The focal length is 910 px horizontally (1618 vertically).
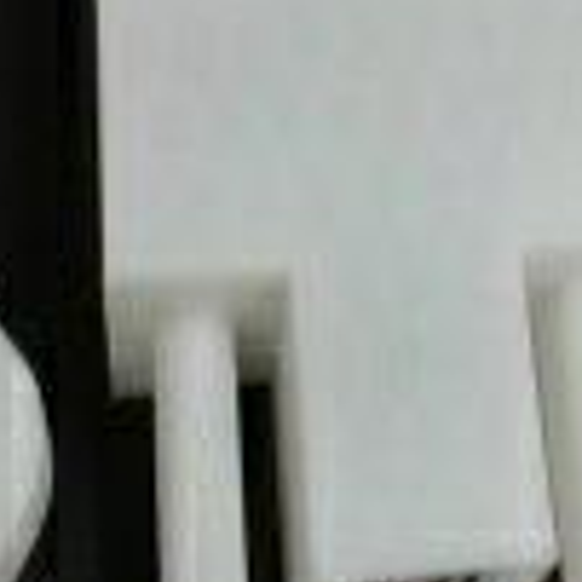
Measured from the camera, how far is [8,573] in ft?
0.482

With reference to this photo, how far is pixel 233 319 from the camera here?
15.8 centimetres

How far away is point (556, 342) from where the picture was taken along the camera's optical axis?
16.3 cm

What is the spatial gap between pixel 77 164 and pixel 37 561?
46 mm

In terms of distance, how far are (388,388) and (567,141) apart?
4.3 centimetres

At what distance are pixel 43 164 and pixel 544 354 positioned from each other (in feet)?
0.319

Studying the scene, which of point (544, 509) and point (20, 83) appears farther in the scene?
point (20, 83)

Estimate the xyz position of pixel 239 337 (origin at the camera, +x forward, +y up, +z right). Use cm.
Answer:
(16.2, -0.5, -0.9)

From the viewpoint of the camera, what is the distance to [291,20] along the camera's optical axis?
161 millimetres

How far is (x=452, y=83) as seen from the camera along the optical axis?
163 mm

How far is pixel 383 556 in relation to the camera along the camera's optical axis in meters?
0.141

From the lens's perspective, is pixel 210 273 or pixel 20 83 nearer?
pixel 210 273

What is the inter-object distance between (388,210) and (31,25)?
0.259 ft

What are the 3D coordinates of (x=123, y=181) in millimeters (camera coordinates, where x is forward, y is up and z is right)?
(150, 10, -28)

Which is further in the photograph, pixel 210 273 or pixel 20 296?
pixel 20 296

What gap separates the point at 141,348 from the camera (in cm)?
16.0

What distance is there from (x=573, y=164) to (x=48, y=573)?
0.101 meters

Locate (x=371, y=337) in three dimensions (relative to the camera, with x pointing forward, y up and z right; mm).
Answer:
(150, -4, 13)

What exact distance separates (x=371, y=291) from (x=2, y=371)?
0.202 feet

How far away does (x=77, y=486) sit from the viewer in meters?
0.165

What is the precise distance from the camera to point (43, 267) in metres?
0.174
